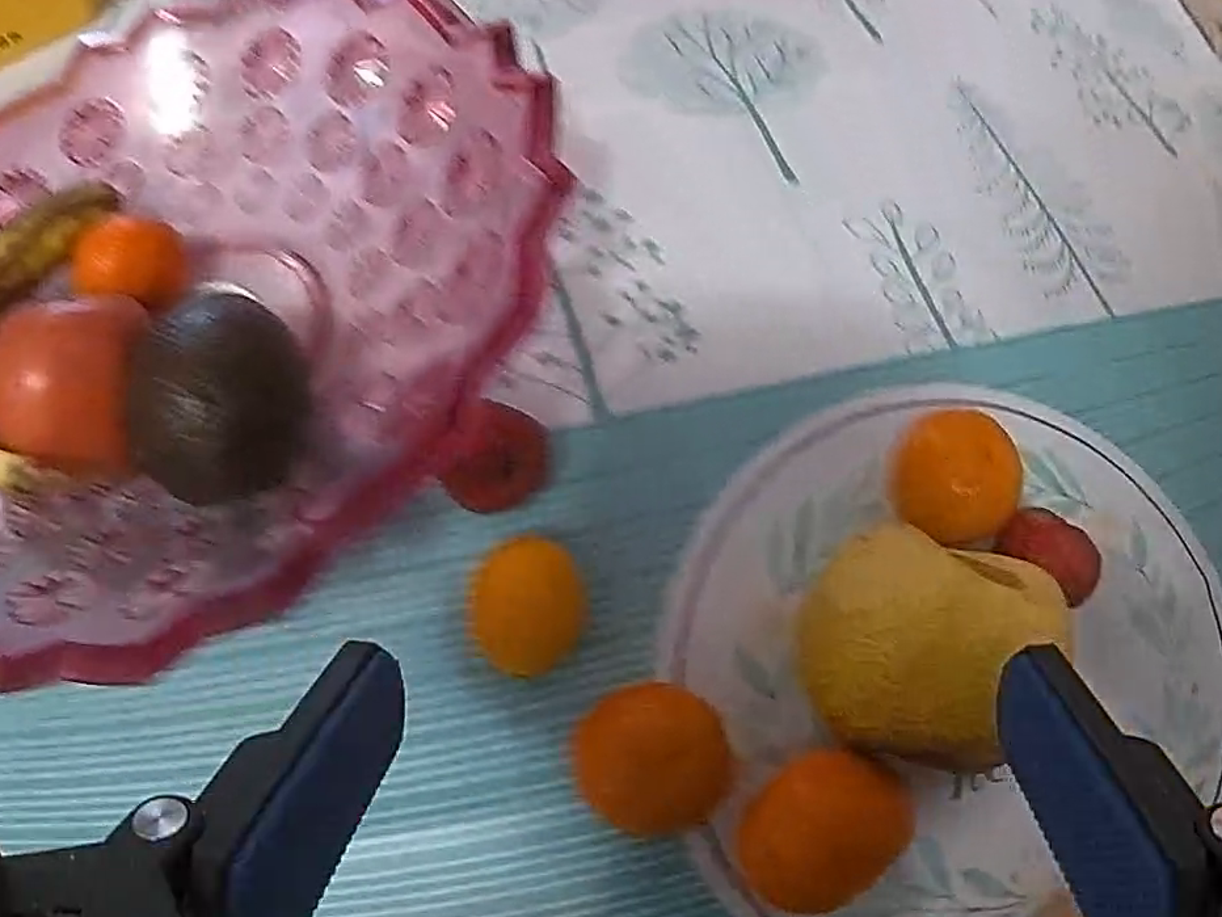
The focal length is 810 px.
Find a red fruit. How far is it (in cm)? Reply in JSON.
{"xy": [500, 457], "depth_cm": 22.1}
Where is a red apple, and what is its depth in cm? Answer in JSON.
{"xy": [59, 379], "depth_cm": 18.3}
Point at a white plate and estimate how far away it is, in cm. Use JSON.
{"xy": [1153, 596], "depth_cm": 24.3}
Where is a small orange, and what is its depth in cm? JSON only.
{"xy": [130, 259], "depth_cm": 22.6}
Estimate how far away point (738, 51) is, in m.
0.35
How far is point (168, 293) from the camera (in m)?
0.24
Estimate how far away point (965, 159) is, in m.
0.33
